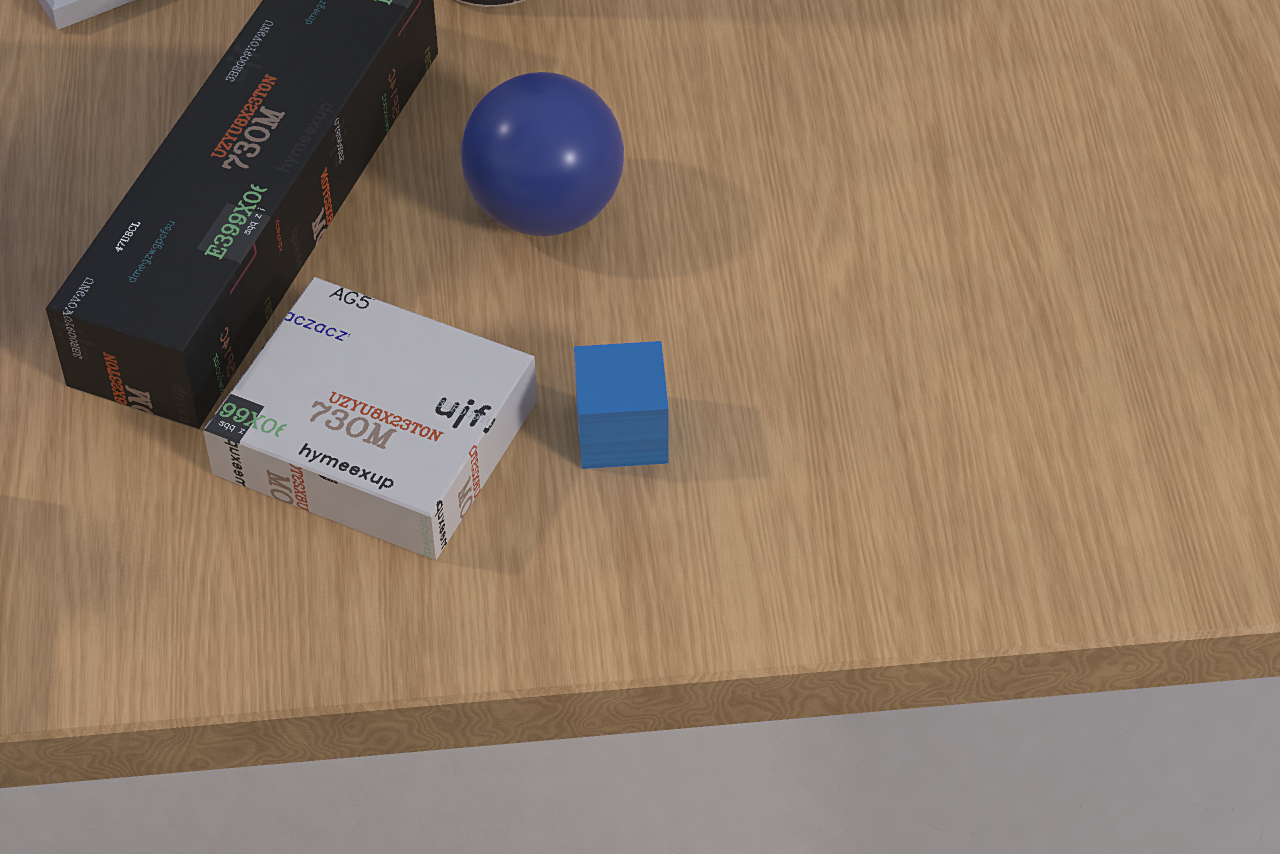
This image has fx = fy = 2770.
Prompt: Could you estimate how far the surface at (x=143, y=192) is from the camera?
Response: 0.936 m.

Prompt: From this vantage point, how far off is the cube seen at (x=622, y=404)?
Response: 0.894 m.

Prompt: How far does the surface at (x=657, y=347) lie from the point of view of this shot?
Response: 0.908 m.

